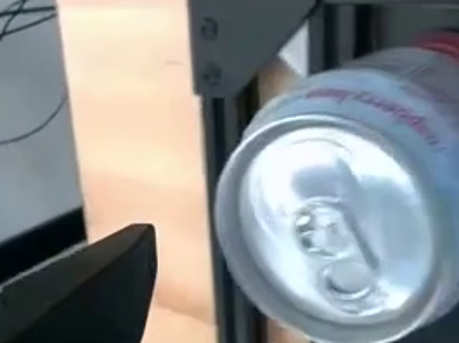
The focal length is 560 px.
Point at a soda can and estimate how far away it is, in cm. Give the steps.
Position in the image: (369, 174)
Edges: (336, 70), (429, 320)
Size in the image = sqrt((429 - 336)**2 + (320 - 70)**2) = 267 px
Actual size ~ 5.7 cm
Distance from the camera = focal length * actual size / size in the image = 560 * 5.7 / 267 = 12.0 cm
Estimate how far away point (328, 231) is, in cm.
12.0
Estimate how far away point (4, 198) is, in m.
1.696
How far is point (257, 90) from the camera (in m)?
0.252
